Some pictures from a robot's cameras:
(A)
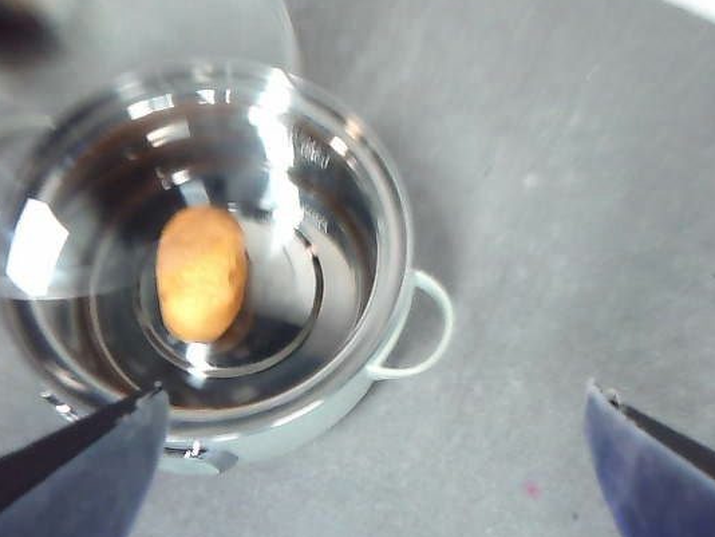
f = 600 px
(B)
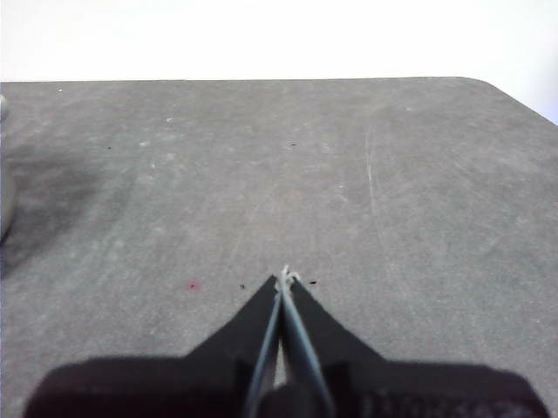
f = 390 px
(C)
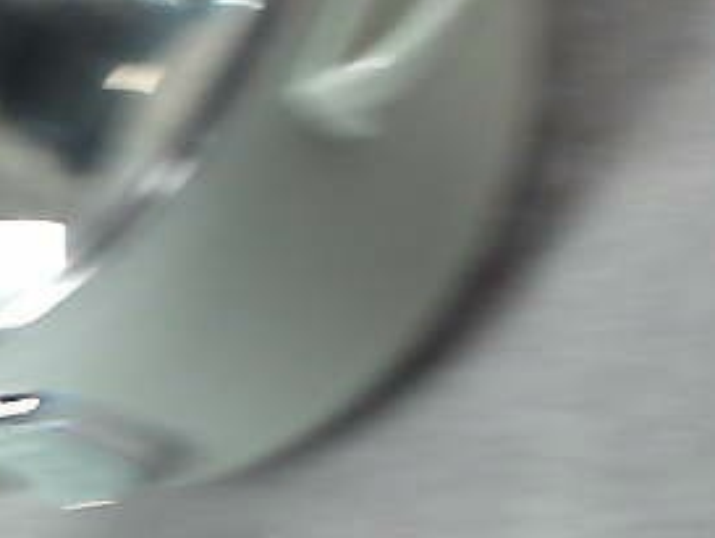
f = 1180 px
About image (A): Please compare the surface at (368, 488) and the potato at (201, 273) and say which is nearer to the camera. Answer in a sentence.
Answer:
The nearer one is the potato at (201, 273).
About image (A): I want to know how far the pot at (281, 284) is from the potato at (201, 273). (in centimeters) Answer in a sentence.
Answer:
I get 10.3 cm.
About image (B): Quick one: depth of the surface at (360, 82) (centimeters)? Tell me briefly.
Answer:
Maybe 72.0 cm.
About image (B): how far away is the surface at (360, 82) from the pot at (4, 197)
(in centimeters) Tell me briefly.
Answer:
58.8 cm or so.
